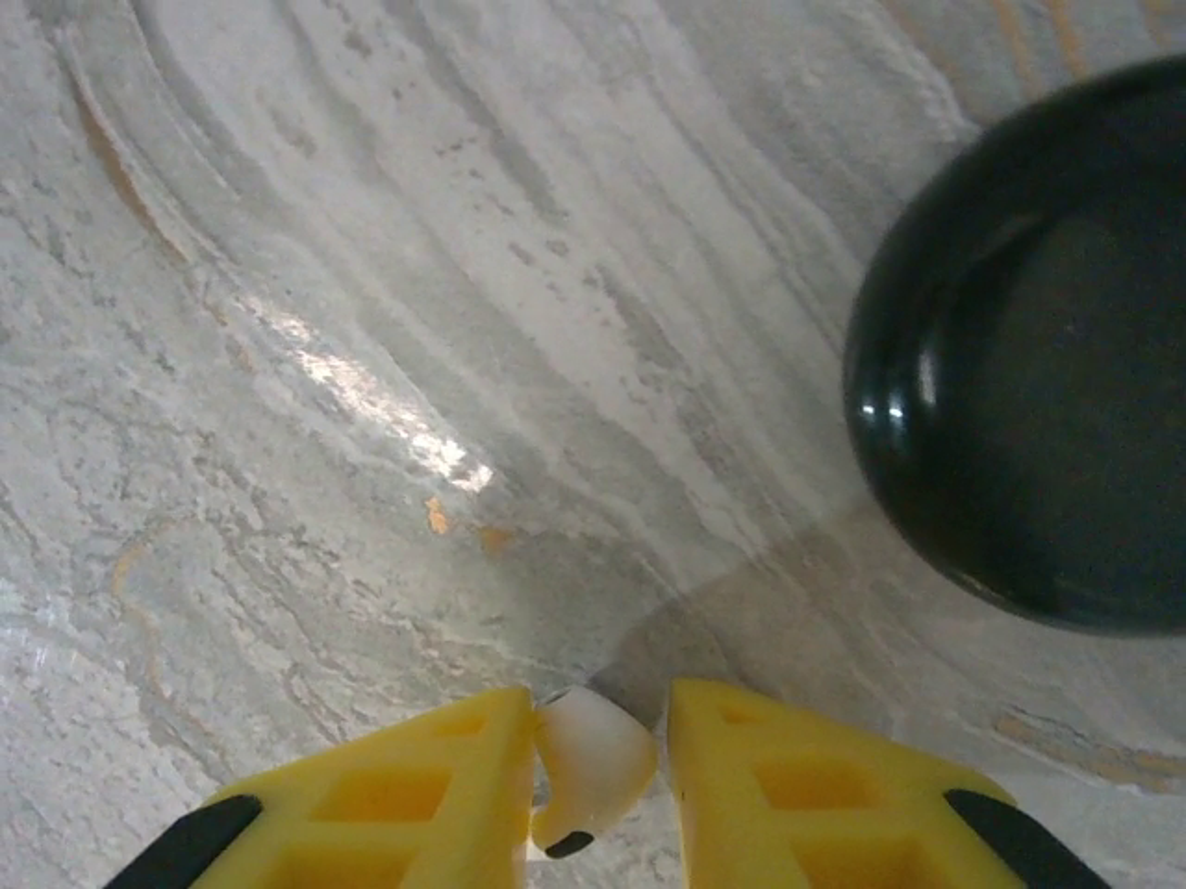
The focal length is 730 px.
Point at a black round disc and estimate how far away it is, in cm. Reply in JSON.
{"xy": [1014, 362], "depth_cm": 5.8}
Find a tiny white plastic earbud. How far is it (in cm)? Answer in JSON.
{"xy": [599, 754], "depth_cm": 8.9}
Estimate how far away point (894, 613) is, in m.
0.085
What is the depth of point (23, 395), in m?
0.097
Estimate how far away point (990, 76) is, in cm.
6.8
